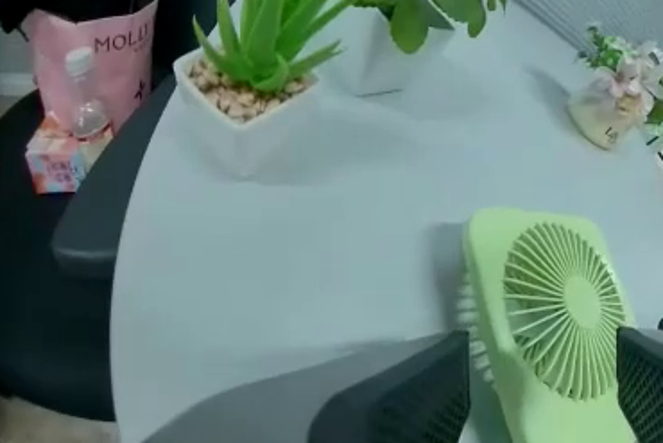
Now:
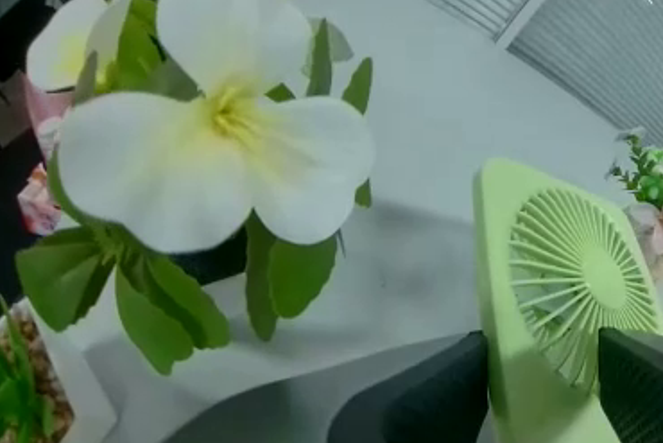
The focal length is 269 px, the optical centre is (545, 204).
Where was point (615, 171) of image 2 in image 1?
[581, 54]
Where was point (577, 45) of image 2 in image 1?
out of view
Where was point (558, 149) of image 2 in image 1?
[532, 52]
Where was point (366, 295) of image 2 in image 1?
[447, 99]
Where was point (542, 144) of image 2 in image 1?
[520, 46]
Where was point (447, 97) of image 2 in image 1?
hidden
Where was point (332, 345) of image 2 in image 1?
[436, 117]
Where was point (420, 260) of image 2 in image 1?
[470, 90]
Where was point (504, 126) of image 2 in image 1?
[492, 30]
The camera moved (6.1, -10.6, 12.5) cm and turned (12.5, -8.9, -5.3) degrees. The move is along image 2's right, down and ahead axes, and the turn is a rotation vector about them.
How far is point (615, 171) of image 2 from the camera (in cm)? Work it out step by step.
In image 1: (581, 54)
Lens distortion: too large to triangulate
Depth by eye ~ 31.1 cm
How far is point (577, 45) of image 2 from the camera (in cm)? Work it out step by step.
In image 1: out of view, so can't triangulate
Depth by eye ~ 70.6 cm
